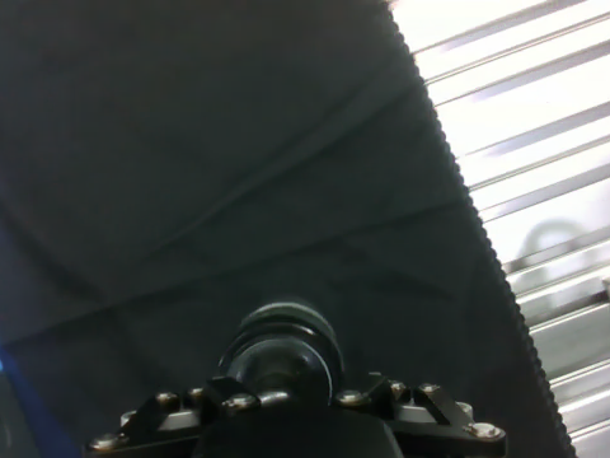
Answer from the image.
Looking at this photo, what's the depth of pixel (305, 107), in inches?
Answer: 15.4 inches
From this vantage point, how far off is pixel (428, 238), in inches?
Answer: 15.5 inches
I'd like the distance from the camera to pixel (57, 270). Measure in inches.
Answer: 15.4 inches
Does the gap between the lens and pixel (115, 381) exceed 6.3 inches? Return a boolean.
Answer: true
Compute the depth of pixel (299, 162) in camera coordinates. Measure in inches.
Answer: 15.4 inches
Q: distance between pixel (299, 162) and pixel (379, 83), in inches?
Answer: 3.0 inches
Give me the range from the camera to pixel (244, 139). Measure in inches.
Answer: 15.4 inches
